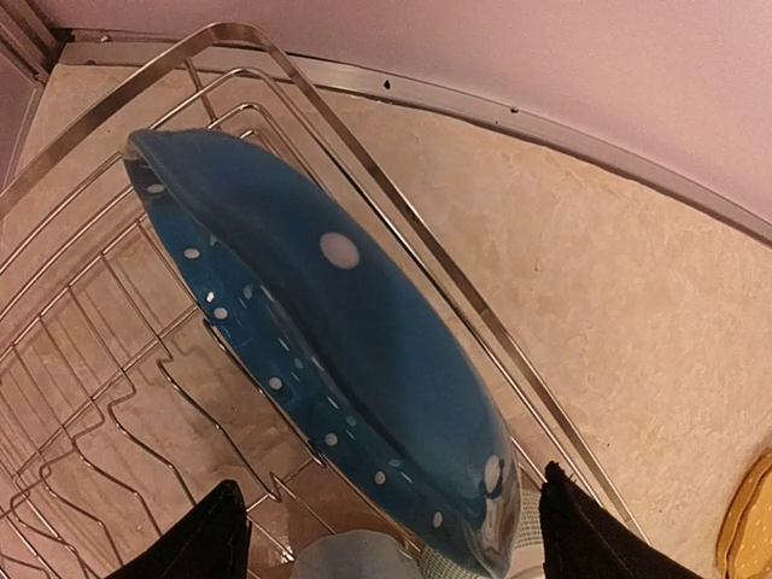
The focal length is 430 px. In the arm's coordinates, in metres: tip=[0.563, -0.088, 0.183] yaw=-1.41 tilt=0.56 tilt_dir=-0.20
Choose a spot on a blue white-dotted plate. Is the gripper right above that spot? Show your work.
Blue white-dotted plate: at (335, 334)
Spot straight below the gripper: (331, 390)
Error right in the image ~ -0.015 m
Error up in the image ~ 0.042 m
Image right, in the arm's axes = (cos(yaw), sin(yaw)) = (cos(-1.41), sin(-1.41)) = (0.160, -0.987)
Image up, in the arm's axes = (-sin(yaw), cos(yaw)) = (0.987, 0.160)
Move = error right * image right + error up * image up = -0.015 * (0.160, -0.987) + 0.042 * (0.987, 0.160) = (0.039, 0.022) m
New position = tip + move = (0.563, -0.088) + (0.039, 0.022) = (0.602, -0.066) m
Distance to move = sqrt(0.039**2 + 0.022**2) = 0.045 m
Lined up (within 0.02 m)? 0.045 >= 0.02, so no
